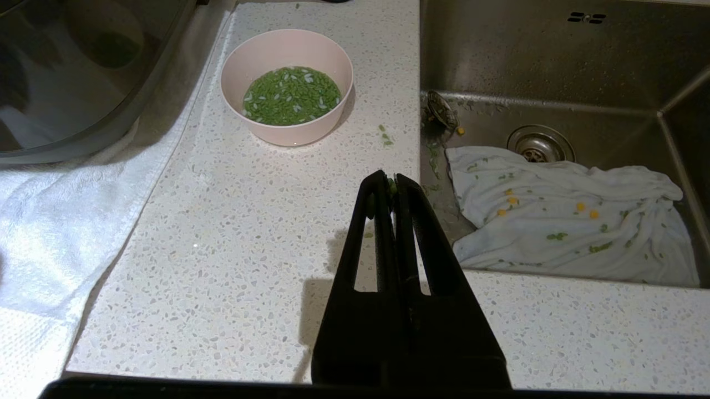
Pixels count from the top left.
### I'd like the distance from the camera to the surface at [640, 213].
54.9 centimeters.

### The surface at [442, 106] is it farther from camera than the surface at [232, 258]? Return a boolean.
True

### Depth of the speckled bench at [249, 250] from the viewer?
31.4 centimeters.

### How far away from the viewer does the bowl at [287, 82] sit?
37.5 centimeters.

